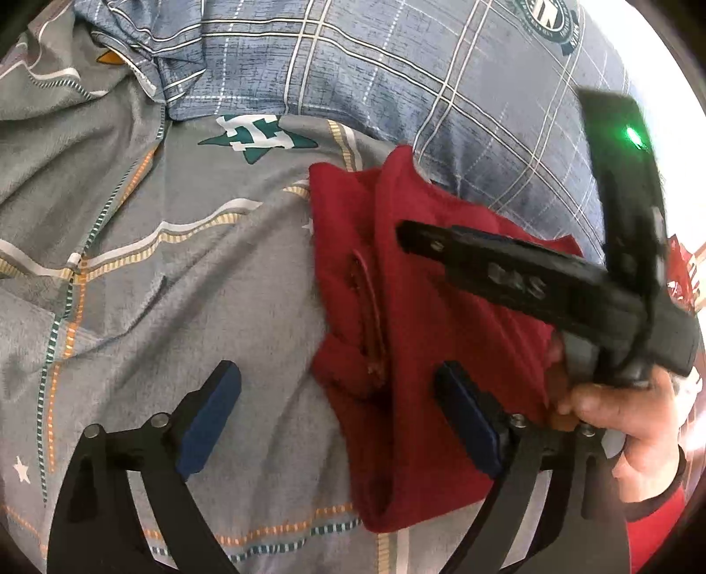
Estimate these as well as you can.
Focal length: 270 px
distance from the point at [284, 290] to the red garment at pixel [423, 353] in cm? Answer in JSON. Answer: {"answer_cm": 7.5}
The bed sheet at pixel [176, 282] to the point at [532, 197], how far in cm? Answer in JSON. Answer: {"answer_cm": 41.1}
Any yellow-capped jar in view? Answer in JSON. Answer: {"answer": false}
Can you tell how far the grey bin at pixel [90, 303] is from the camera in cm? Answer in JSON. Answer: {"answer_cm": null}
